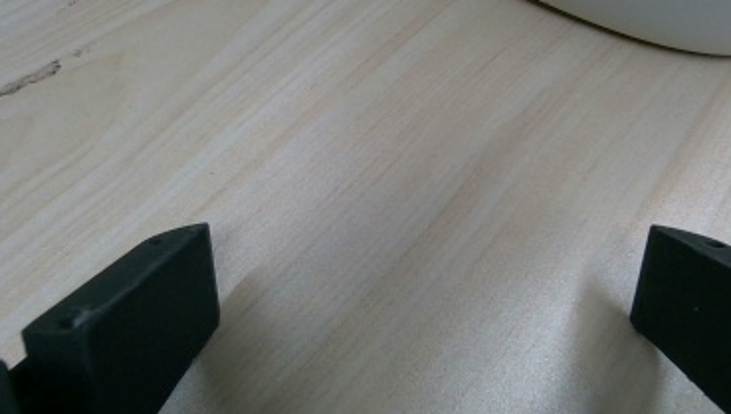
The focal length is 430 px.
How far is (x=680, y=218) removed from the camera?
108 mm

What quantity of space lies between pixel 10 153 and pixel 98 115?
2.5 centimetres

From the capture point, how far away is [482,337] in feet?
0.319

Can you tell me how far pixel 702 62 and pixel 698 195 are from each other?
0.051 metres

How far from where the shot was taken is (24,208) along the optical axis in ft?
0.386

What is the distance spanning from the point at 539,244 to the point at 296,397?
68mm

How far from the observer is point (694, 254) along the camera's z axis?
7.1 cm

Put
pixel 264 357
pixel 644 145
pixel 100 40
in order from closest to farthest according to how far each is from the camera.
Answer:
1. pixel 264 357
2. pixel 644 145
3. pixel 100 40

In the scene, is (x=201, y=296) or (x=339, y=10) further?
(x=339, y=10)

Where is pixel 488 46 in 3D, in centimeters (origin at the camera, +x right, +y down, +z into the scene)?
(4.0, -5.2, 13.8)

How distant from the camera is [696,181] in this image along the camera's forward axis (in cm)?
11.2

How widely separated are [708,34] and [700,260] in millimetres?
94

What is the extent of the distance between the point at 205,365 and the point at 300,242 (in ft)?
0.115

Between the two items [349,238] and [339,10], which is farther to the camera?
[339,10]

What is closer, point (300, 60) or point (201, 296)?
point (201, 296)

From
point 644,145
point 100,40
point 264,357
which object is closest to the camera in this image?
point 264,357

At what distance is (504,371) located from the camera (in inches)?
3.68

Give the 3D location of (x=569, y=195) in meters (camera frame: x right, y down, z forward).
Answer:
(0.055, -0.003, 0.112)

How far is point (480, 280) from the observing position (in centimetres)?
10.3

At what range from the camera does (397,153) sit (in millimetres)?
121

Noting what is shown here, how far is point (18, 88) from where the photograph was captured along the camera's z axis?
0.450 feet

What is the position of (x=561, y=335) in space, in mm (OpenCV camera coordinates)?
(45, 30, 96)

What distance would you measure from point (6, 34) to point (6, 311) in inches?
3.88
